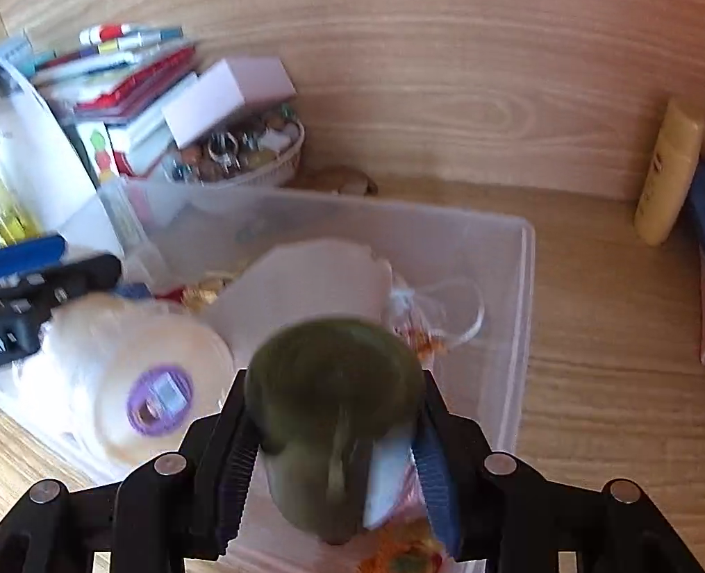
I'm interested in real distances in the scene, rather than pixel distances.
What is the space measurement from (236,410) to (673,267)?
0.29 meters

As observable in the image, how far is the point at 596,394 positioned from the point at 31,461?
1.066 ft

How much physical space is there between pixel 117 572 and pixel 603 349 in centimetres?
23.9

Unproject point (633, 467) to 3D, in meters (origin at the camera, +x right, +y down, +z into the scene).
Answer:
(0.137, 0.087, 0.162)

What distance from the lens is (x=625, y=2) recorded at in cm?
18.8

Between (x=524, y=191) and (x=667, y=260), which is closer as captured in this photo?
(x=667, y=260)

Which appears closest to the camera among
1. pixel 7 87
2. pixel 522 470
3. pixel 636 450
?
pixel 522 470

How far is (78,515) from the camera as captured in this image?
0.06 meters

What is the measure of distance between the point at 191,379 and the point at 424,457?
92 millimetres

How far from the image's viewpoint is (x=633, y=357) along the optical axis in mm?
202

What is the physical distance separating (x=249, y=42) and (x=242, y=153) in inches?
3.94

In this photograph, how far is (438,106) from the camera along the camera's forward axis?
290 millimetres

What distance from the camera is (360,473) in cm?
9.2

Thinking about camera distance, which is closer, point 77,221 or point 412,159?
point 77,221

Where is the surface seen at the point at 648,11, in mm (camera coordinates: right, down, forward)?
(194, -174, 184)

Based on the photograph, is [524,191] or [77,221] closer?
[77,221]

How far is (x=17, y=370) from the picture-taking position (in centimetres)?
16.1

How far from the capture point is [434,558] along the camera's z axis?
0.14m

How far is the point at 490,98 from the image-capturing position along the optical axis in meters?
0.27

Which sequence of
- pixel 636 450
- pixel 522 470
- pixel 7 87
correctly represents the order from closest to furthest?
pixel 522 470 < pixel 636 450 < pixel 7 87

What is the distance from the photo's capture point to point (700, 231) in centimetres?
21.0

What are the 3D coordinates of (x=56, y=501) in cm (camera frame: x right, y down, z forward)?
(-5.4, 4.1, 5.8)

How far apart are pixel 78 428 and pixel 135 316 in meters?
0.04
